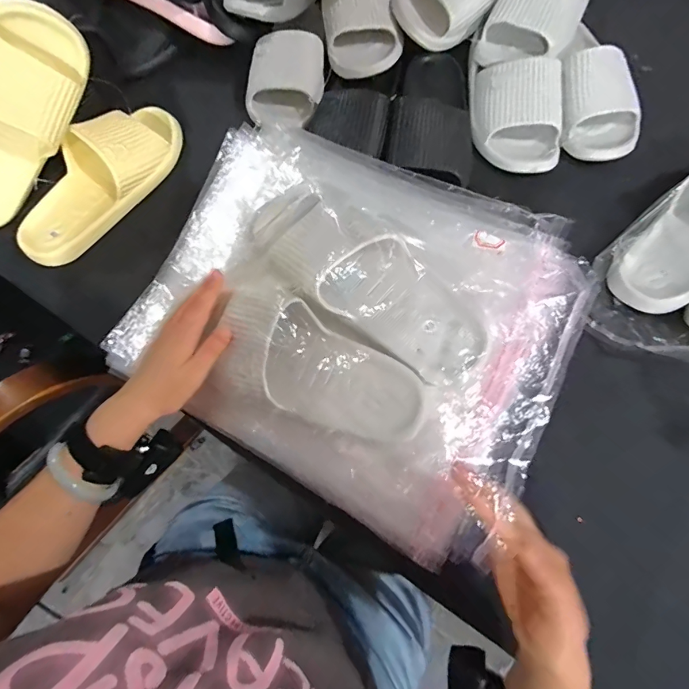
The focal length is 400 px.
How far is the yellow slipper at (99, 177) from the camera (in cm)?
52.5
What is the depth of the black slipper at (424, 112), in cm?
54.4
